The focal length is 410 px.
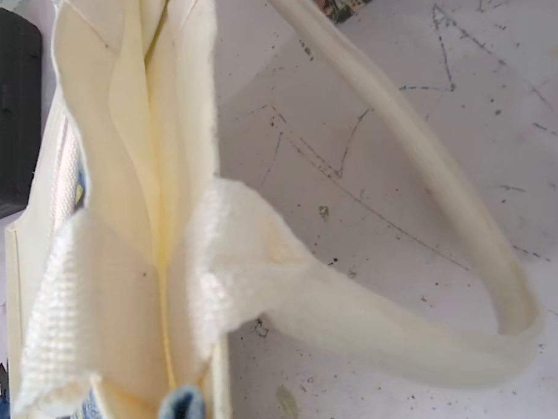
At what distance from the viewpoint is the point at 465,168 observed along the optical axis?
254mm

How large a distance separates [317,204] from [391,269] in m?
0.061

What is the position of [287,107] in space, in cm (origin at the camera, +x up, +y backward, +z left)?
(6.6, -31.4, -0.2)

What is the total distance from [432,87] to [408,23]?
0.042 metres

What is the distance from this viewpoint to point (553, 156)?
0.237 metres

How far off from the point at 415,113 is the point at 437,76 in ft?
0.073

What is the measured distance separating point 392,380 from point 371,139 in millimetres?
135

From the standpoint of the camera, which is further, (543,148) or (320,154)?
(320,154)

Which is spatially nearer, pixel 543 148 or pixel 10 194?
pixel 543 148

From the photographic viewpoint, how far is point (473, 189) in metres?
0.248

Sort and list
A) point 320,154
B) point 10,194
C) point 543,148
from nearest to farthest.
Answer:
point 543,148 → point 320,154 → point 10,194

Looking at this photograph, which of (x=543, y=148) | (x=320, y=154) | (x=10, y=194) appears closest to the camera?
(x=543, y=148)

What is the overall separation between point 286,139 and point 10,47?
0.396m

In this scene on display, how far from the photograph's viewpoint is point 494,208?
24.4 centimetres

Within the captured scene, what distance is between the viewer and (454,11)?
0.893 ft

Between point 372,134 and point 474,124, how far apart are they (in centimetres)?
5.2

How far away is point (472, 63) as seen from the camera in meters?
0.263

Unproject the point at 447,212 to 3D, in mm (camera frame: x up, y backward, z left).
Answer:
(-4, -249, -86)

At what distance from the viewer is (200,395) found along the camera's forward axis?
6.8cm

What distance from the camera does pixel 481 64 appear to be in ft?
0.854

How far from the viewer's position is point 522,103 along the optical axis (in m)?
0.248

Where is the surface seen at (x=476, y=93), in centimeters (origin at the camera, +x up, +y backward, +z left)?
(5.5, -25.9, -10.0)
